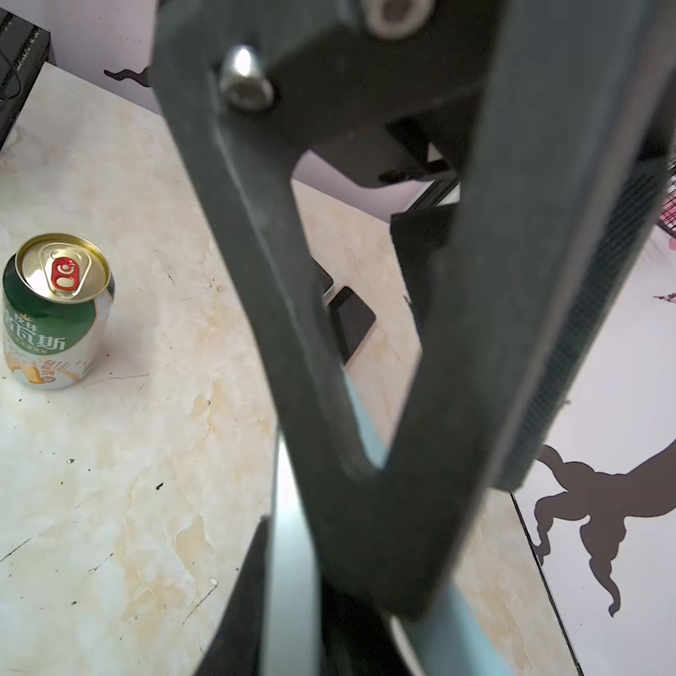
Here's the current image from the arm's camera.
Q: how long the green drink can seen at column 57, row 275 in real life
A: 4.6 inches.
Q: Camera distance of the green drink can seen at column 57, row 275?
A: 9.7 inches.
